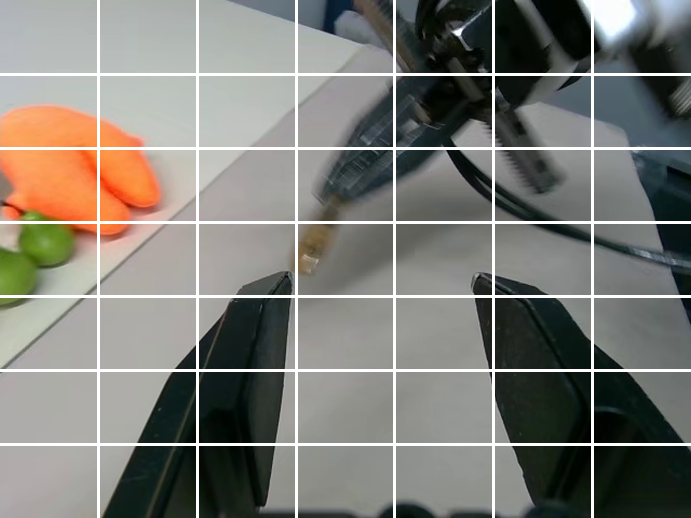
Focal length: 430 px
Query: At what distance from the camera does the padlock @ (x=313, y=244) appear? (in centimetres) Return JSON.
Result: {"value_cm": 14.9}
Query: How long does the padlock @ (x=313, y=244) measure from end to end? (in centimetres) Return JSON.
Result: {"value_cm": 3.2}
